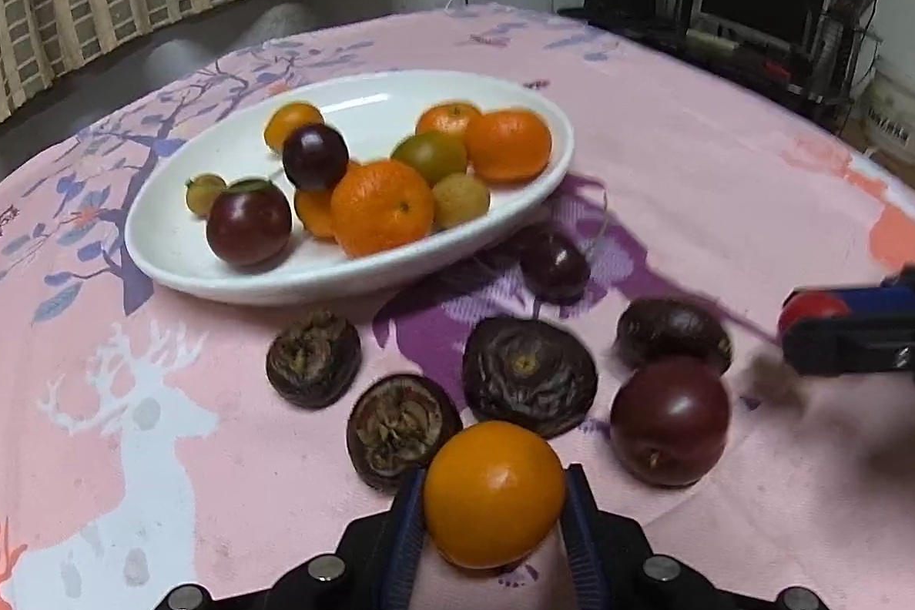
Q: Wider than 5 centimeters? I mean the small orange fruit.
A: no
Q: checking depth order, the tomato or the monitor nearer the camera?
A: tomato
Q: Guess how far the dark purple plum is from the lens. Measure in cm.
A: 12.4
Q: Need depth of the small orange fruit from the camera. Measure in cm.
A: 10.1
